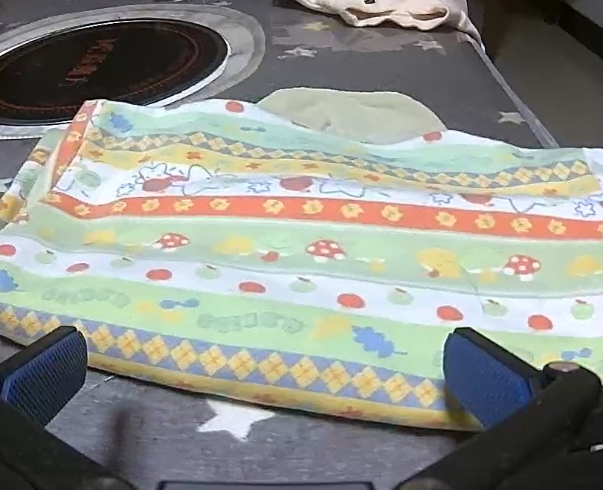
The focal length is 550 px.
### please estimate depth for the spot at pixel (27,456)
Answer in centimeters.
~6.2 cm

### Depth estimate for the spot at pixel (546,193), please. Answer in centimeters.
~23.2 cm

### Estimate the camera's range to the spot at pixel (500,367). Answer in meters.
~0.109 m

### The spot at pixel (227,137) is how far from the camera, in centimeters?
~27.1 cm

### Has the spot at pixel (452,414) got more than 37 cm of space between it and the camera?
no

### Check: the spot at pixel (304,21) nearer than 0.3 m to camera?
no

